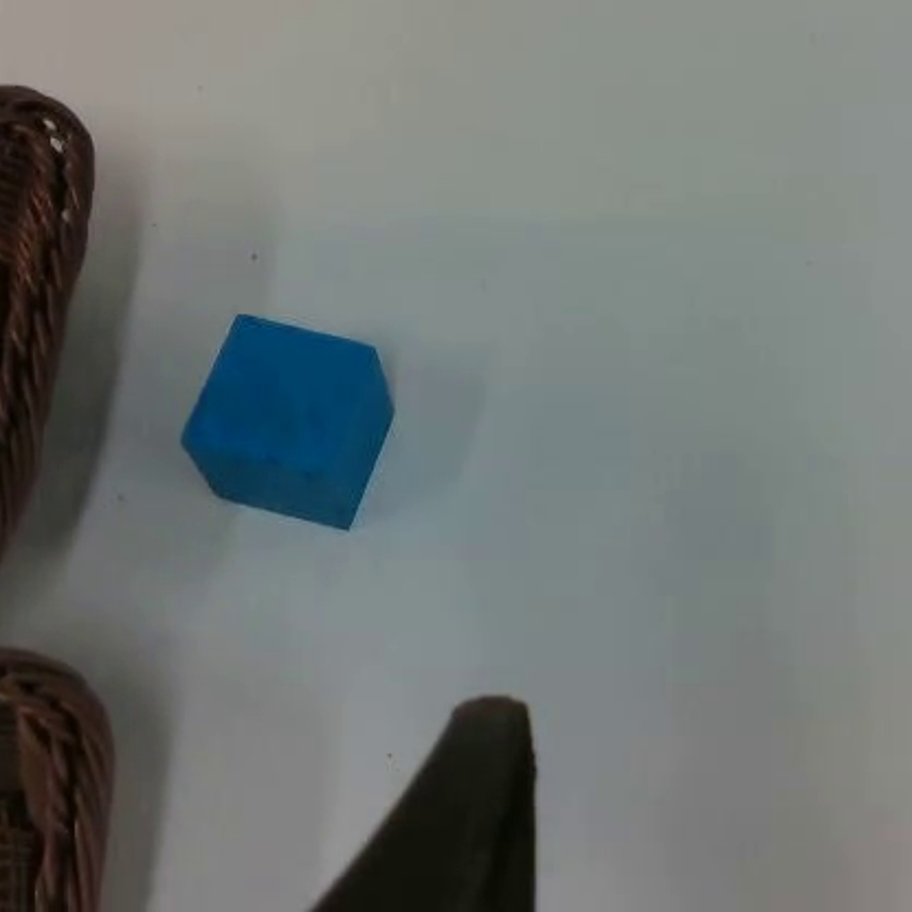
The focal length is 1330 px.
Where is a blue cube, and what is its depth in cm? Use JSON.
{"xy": [291, 418], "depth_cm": 42.7}
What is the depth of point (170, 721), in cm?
43.2
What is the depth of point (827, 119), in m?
0.55
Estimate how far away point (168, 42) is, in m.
0.56
